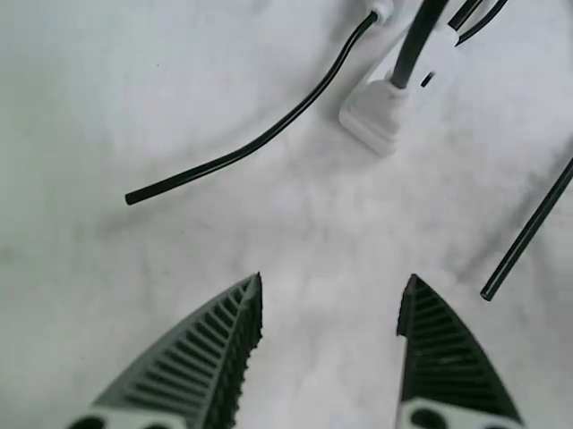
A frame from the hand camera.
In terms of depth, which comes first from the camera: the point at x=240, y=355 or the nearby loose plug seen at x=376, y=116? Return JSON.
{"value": "point at x=240, y=355"}
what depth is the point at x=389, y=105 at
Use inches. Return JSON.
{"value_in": 5.7}
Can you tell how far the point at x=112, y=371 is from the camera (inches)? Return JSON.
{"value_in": 6.4}
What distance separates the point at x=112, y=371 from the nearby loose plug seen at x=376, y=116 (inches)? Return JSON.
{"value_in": 5.7}
